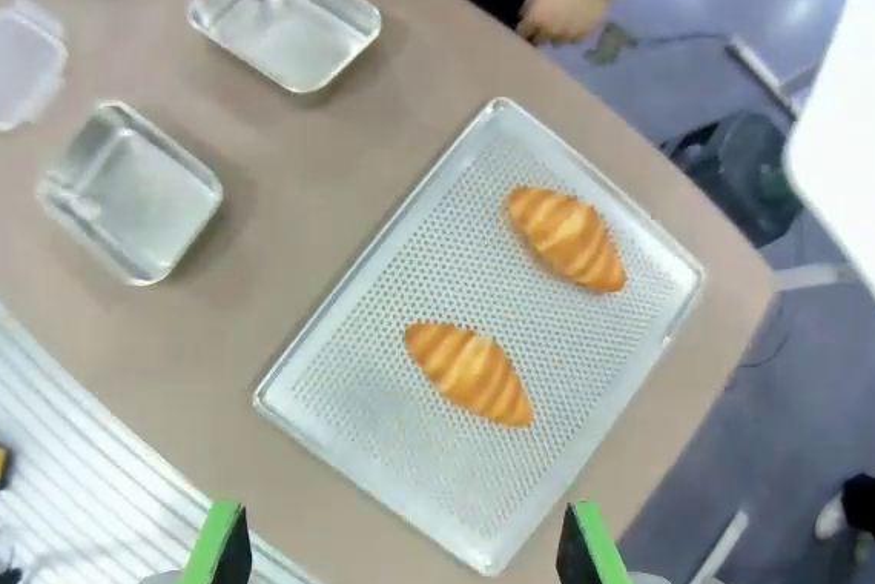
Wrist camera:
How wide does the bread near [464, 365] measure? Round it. approx. 7 cm
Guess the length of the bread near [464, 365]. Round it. approx. 14 cm
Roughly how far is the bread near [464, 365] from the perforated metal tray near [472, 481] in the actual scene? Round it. approx. 13 cm
